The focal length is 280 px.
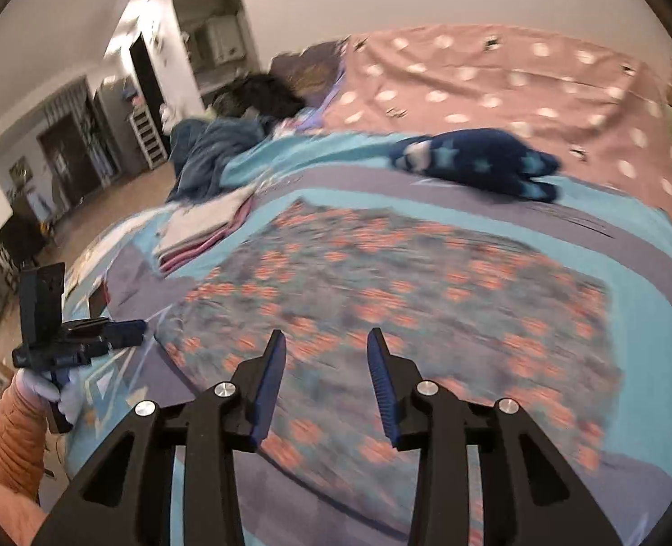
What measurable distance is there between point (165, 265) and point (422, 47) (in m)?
1.182

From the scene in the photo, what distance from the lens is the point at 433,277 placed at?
0.266 meters

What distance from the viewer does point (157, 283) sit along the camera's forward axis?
0.501 meters

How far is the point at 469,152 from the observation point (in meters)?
0.363

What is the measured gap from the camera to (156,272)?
1.738ft

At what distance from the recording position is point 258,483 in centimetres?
14.7

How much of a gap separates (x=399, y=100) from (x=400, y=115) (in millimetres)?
124

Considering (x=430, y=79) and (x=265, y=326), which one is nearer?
(x=265, y=326)

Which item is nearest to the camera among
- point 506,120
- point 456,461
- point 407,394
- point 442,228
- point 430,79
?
point 456,461

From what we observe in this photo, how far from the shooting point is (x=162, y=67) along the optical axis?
2.040m

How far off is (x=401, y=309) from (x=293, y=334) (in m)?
0.099

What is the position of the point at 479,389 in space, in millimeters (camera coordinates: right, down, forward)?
(107, 86, 172)

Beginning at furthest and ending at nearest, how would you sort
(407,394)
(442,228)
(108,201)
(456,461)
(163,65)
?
(108,201), (163,65), (442,228), (407,394), (456,461)

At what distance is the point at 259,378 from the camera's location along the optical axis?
8.3 cm

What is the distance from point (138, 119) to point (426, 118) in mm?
4154

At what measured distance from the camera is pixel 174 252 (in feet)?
1.692

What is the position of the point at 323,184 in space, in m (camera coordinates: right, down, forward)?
(-0.022, -0.159, 0.477)

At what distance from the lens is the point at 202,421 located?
6.0 cm

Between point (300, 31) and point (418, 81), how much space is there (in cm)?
89.3

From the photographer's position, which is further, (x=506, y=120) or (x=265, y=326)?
(x=506, y=120)

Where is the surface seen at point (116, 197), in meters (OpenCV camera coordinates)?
(-3.177, -1.089, 2.974)

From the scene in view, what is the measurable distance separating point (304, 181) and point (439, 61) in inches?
32.02

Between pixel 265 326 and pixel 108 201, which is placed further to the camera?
pixel 108 201
